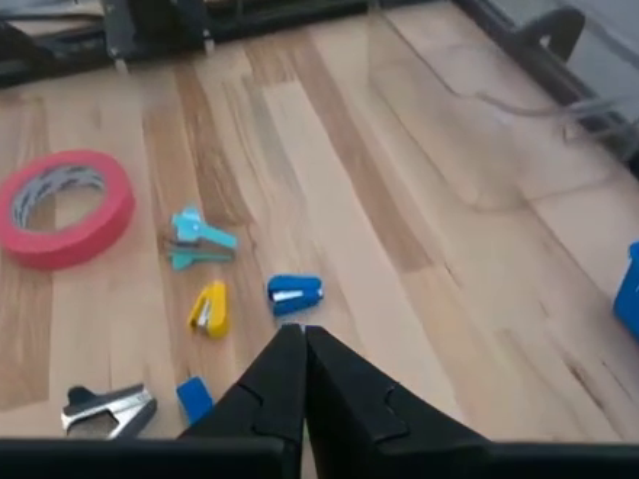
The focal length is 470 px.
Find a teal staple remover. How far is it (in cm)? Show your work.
Position in the image: (202, 244)
Edge pixels: (195, 208), (205, 260)
Size in pixels = sqrt((205 - 195)**2 + (260 - 208)**2) = 53 px
Physical size ~ 4.3 cm
Depth = focal length * physical size / size in pixels = 470 * 4.3 / 53 = 38.1 cm
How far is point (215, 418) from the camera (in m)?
0.064
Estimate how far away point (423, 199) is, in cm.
39.7
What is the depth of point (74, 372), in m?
0.331
